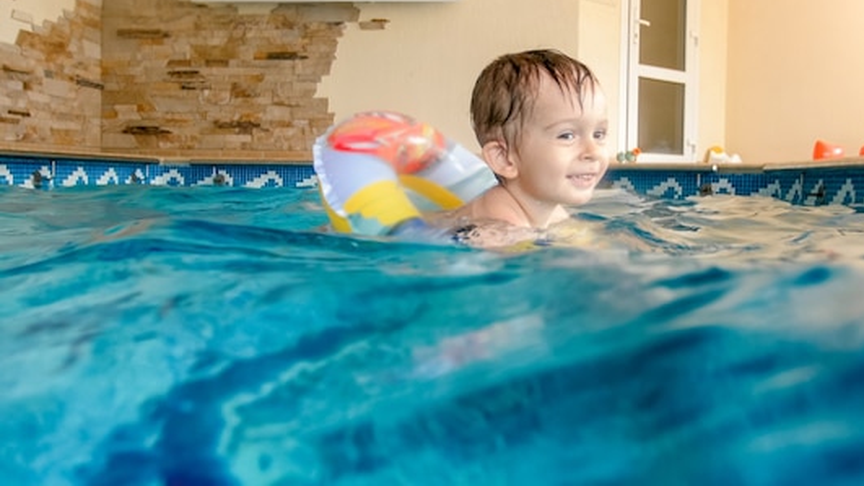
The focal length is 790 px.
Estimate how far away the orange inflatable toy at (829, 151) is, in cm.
665.2
